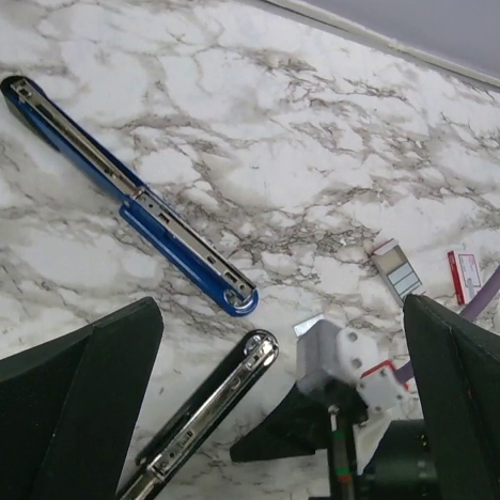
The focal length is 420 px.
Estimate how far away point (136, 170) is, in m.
0.399
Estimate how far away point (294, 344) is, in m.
0.412
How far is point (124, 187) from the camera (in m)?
0.366
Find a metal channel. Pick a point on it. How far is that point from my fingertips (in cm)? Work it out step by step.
Where the fingertips would meet: at (281, 304), depth ≈ 14.9 cm
Metal channel: at (150, 204), depth ≈ 36.8 cm
Ahead = object depth − fingertip depth = 36.8 − 14.9 = 21.9 cm
Right of the fingertips ≈ -12.7 cm
Down from the fingertips ≈ -6.1 cm
Total distance = √(ahead² + right² + down²) = √(21.9² + (-12.7)² + (-6.1)²) = 26.0 cm
